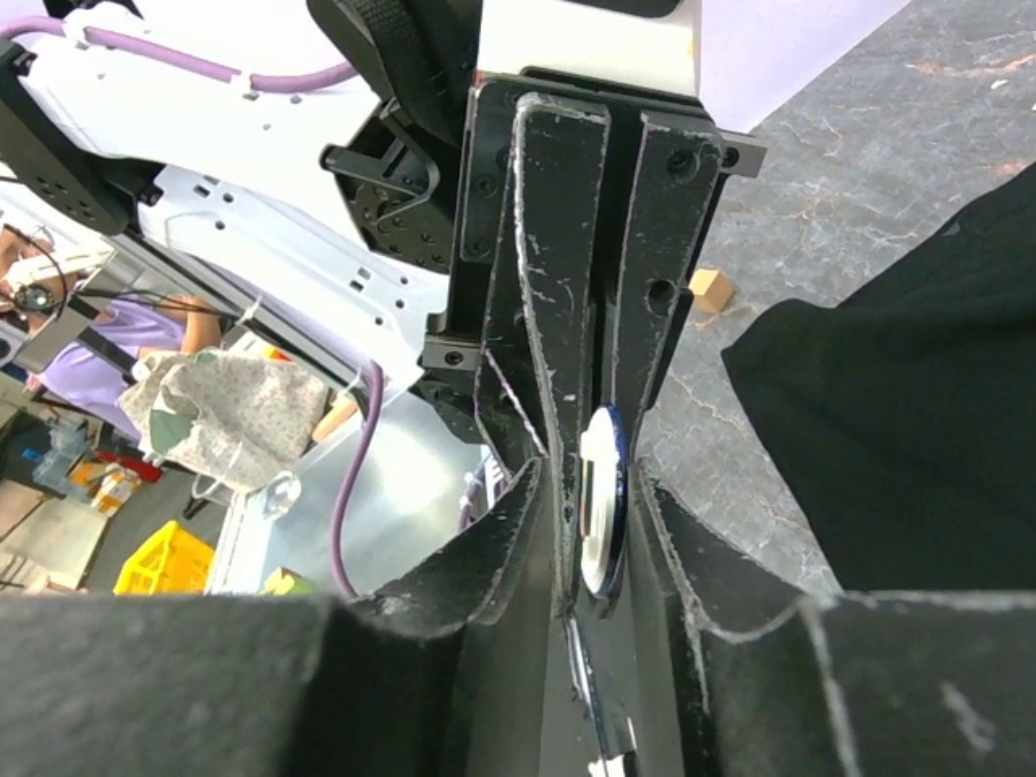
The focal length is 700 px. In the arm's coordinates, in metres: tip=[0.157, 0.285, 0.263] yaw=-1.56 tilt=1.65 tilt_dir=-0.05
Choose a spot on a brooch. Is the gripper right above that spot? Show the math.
Brooch: at (604, 494)
Where the gripper would land: (940, 767)
Offset right in the image ≈ -0.004 m
Offset up in the image ≈ 0.002 m
Image right, in the arm's axes = (cos(yaw), sin(yaw)) = (cos(-1.56), sin(-1.56)) = (0.011, -1.000)
Image up, in the arm's axes = (-sin(yaw), cos(yaw)) = (1.000, 0.011)
Move = offset right · image right + offset up · image up = -0.004 · (0.011, -1.000) + 0.002 · (1.000, 0.011) = (0.002, 0.004) m
Goal = tip + move = (0.157, 0.285) + (0.002, 0.004) = (0.159, 0.289) m
Distance to move = √(0.002² + 0.004²) = 0.004 m
Lined up (within 0.02 m)? 0.004 < 0.02, so yes
